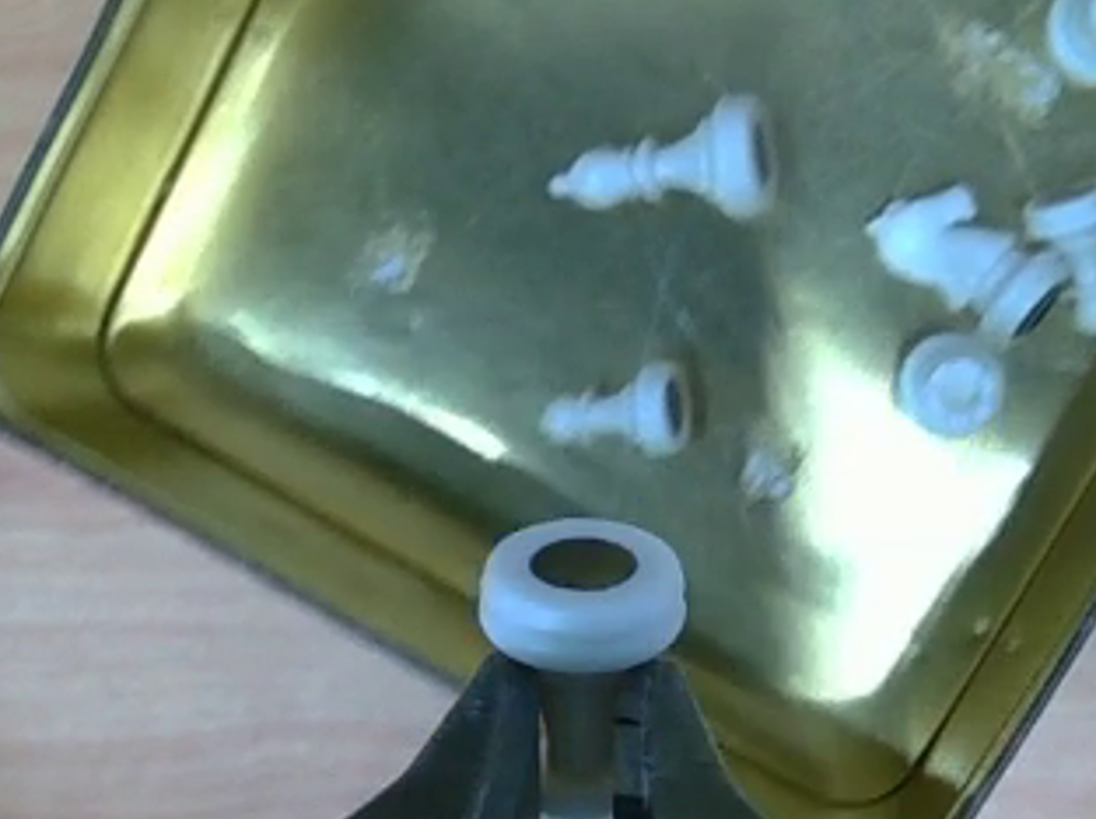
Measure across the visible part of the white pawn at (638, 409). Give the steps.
Physical size ≈ 2.6 cm
Endpoints: (548, 409), (691, 409)
Apparent size = 691 − 548 = 143 px
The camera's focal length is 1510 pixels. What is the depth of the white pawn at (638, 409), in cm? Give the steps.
Depth = focal length × physical size ÷ apparent size = 1510 × 2.6 ÷ 143 = 27.5 cm
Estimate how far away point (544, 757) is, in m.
0.12
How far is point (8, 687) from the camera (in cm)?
29.3
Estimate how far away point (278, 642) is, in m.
0.29
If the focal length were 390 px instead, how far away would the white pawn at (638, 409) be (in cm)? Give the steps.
Depth = focal length × physical size ÷ apparent size = 390 × 2.6 ÷ 143 = 7.1 cm
